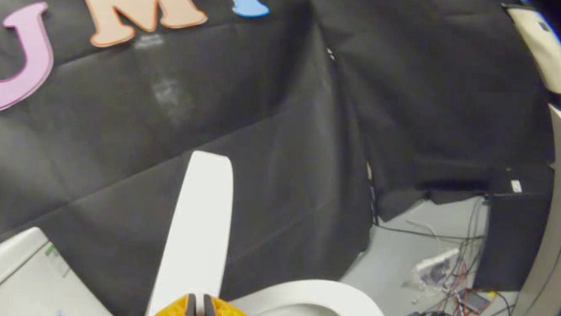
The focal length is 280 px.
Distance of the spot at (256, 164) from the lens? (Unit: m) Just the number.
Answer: 0.750
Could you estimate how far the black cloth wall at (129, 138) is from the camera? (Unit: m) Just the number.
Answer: 0.535
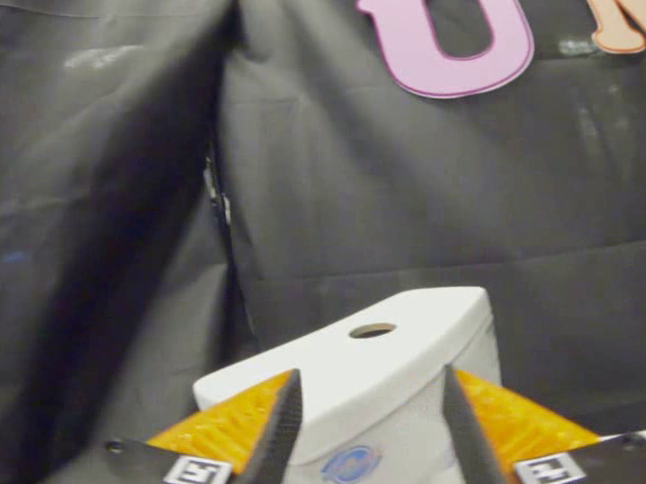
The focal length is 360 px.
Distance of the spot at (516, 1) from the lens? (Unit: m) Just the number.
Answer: 0.414
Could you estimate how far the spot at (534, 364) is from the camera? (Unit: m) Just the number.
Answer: 0.486
